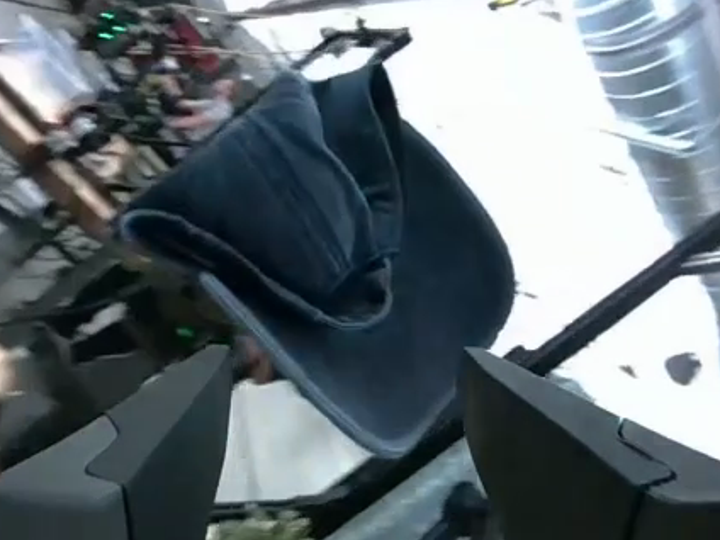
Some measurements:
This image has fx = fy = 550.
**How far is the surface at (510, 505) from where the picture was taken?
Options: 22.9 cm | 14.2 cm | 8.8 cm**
8.8 cm

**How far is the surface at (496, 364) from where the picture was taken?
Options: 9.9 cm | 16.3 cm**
9.9 cm

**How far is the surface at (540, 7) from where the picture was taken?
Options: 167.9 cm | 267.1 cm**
267.1 cm

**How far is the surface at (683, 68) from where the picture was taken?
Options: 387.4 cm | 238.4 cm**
238.4 cm

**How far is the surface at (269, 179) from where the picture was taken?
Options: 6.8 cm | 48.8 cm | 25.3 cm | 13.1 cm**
25.3 cm

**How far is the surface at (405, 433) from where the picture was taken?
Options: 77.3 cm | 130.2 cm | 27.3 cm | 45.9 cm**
27.3 cm

